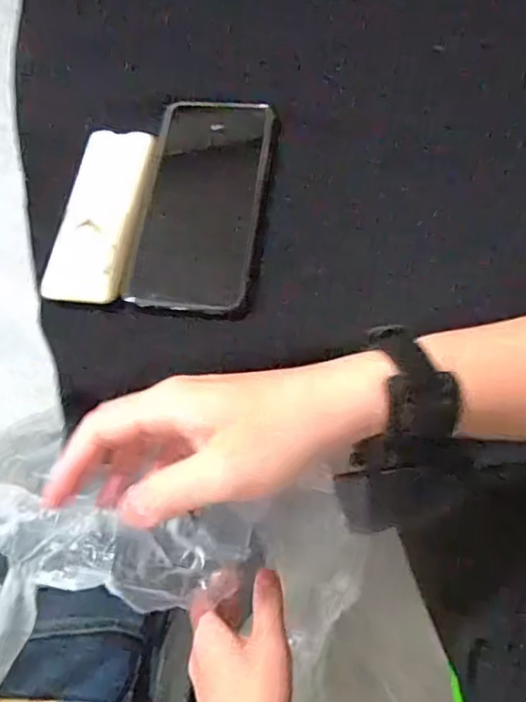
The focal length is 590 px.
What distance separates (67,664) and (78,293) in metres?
0.345

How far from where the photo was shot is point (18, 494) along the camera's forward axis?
1.432 feet

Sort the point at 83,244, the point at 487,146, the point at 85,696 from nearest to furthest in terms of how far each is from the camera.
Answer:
the point at 83,244, the point at 85,696, the point at 487,146

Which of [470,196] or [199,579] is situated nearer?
[199,579]

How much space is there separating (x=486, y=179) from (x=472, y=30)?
0.180 meters

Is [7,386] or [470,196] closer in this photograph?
[470,196]

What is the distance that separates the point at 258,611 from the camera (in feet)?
1.368

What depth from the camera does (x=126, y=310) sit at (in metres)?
0.369

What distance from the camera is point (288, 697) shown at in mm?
378

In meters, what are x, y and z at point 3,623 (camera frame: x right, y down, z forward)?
(-0.198, 0.207, 0.452)

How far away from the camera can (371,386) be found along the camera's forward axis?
27.2 centimetres

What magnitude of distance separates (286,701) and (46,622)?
258 millimetres

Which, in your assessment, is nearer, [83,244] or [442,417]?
[442,417]

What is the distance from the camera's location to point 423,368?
27.5cm

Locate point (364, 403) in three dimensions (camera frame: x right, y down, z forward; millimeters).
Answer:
(46, 24, 270)

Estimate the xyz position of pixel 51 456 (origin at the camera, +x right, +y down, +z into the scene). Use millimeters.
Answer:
(-201, 100, 564)

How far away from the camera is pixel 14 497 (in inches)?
17.18

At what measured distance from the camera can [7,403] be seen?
3.799ft

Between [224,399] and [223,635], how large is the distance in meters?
0.225

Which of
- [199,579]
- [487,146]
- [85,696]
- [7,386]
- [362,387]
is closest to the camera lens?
[362,387]

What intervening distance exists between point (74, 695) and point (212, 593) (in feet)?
0.558

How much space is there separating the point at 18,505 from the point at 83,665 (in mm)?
185

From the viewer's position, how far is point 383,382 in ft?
0.893
